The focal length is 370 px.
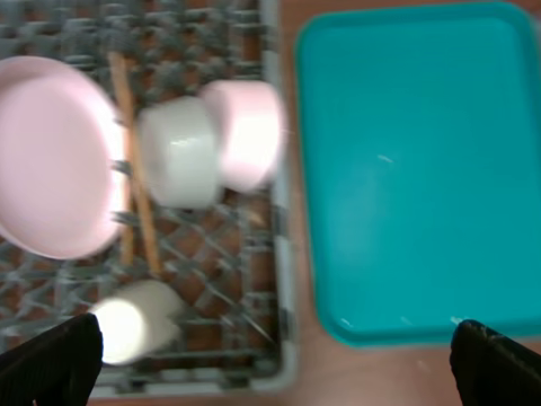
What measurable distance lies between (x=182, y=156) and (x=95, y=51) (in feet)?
0.794

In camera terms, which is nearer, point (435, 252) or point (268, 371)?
point (268, 371)

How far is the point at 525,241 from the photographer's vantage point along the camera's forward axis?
1.403 ft

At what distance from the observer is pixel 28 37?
45.8 centimetres

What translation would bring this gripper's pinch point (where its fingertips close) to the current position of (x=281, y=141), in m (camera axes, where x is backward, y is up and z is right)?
(-0.254, 0.092, 0.009)

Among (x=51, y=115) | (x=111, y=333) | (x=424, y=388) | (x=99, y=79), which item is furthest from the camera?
(x=99, y=79)

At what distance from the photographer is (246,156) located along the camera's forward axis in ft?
1.122

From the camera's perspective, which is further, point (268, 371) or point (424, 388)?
point (424, 388)

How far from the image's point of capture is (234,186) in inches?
14.34

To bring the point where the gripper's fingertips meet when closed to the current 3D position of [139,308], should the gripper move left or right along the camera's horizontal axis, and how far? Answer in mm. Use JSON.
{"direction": "left", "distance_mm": 118}

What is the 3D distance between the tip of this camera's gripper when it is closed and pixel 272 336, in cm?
34.2

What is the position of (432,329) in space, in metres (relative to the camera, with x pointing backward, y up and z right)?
(-0.418, -0.147, 0.188)

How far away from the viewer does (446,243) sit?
0.432 meters

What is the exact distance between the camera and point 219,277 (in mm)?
432

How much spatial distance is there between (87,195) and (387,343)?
1.208 ft

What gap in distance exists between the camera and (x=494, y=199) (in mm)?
436

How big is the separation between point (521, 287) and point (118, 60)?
1.838 ft

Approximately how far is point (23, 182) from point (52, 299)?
0.563 ft

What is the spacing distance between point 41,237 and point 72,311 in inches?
5.71

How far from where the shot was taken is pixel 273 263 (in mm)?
431

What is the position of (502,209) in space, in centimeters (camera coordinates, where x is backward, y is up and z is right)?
(-43.4, -0.8, 28.0)

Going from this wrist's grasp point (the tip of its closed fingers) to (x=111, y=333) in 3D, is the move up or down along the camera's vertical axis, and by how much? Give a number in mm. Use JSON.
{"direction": "down", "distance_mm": 80}

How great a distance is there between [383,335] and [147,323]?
0.866ft

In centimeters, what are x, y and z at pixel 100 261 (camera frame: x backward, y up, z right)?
(-43.4, -6.8, -20.0)

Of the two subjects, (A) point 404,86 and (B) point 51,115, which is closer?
(B) point 51,115

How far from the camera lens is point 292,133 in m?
0.462

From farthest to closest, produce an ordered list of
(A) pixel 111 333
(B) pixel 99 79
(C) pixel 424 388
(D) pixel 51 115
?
(B) pixel 99 79, (C) pixel 424 388, (D) pixel 51 115, (A) pixel 111 333
